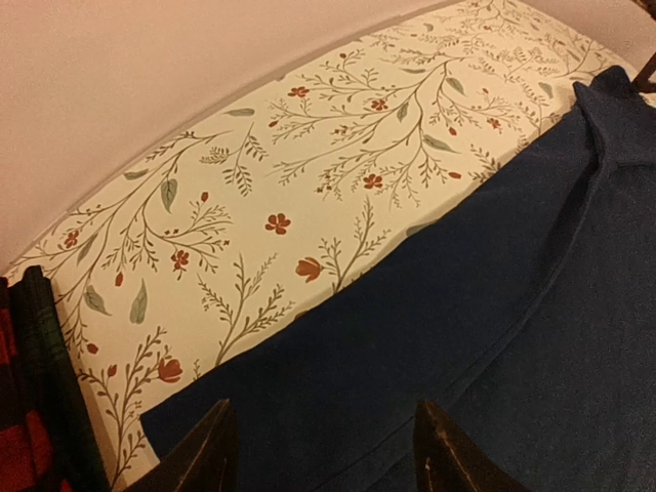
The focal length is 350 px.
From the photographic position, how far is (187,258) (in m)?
0.22

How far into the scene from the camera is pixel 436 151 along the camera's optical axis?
0.26m

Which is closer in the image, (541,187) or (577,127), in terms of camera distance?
(541,187)

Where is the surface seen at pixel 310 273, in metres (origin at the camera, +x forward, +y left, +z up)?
(0.213, 0.009, -0.020)

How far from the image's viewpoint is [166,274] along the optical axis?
0.22m

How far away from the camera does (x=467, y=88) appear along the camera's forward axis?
305 millimetres

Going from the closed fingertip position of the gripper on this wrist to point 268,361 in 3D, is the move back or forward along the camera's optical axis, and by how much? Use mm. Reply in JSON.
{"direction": "forward", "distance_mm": 82}

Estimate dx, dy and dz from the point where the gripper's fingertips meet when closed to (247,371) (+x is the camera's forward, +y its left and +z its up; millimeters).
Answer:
(79, 41, -17)

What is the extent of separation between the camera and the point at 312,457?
0.15 metres

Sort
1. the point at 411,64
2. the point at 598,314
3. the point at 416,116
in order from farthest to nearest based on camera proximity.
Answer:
the point at 411,64
the point at 416,116
the point at 598,314

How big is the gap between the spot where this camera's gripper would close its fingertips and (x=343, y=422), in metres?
0.08

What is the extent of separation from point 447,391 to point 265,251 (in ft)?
0.45

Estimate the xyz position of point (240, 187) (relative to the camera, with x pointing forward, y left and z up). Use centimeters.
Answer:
(24.9, 6.2, 4.0)

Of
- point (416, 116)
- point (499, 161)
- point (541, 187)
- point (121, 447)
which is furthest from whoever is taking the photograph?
point (416, 116)

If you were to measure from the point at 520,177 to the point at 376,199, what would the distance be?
117mm

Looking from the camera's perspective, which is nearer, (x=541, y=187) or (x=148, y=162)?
(x=541, y=187)

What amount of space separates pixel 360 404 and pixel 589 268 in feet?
0.61

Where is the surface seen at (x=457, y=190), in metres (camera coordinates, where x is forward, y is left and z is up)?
(0.241, -0.097, 0.037)

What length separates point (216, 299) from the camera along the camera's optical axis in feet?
0.68

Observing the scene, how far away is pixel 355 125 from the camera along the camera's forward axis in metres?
0.28

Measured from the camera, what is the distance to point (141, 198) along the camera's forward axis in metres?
0.25

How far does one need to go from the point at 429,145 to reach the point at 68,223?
1.014 ft

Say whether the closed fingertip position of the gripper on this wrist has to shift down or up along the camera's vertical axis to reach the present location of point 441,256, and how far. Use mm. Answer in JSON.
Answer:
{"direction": "up", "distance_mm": 42}

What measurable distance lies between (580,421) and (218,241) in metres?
0.26

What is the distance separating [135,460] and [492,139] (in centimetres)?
35.0

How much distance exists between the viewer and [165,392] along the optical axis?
17.7cm

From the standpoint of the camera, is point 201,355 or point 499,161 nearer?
point 201,355
